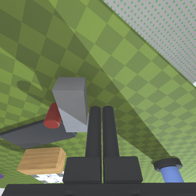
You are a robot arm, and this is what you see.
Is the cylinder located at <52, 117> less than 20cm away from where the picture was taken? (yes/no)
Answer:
yes
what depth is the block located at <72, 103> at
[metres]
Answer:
About 0.142m.
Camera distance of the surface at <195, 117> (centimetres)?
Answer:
Around 20.9cm.
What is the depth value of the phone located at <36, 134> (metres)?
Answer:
Estimated at 0.235m.
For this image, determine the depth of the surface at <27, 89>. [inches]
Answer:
About 6.4in.
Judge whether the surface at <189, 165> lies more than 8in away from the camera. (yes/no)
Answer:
yes
